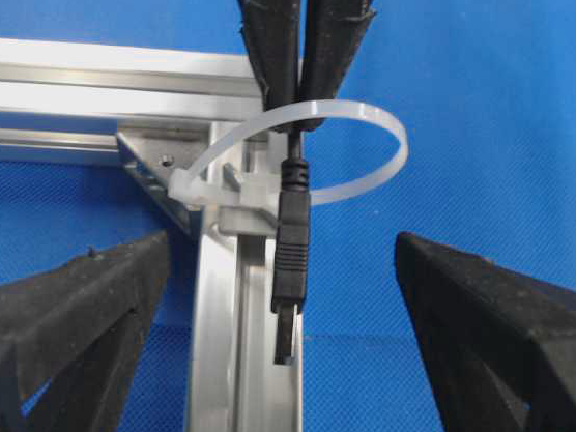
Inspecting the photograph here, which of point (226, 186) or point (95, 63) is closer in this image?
point (226, 186)

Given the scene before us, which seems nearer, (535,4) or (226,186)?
(226,186)

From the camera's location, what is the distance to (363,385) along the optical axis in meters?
0.19

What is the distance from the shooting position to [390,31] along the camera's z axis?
0.882ft

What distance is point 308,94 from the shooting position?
15.9 centimetres

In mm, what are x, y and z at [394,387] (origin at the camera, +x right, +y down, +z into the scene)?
(31, 51, 194)

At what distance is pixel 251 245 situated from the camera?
0.19 metres

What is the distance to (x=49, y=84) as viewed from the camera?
20.0 cm

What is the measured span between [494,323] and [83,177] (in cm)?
15.8

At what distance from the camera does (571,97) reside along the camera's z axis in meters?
0.26

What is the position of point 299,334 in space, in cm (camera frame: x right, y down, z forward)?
(0.3, 3.1, 17.3)

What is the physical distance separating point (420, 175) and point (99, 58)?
0.12 m

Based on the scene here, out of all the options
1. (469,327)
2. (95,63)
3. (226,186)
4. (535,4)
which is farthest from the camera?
(535,4)

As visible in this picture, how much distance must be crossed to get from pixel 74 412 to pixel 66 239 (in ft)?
0.33

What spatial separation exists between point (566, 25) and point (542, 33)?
14mm

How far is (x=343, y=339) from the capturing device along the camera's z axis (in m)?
0.20

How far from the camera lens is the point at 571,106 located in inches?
10.22

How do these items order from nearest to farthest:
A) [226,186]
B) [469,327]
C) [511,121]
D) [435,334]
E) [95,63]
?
[469,327]
[435,334]
[226,186]
[95,63]
[511,121]

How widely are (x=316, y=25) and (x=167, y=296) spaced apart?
0.311 ft

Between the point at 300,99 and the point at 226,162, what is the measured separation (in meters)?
0.04

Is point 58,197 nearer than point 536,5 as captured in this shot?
Yes

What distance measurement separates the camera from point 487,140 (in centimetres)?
24.6

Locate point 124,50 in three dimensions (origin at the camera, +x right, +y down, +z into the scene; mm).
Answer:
(-51, -52, 207)
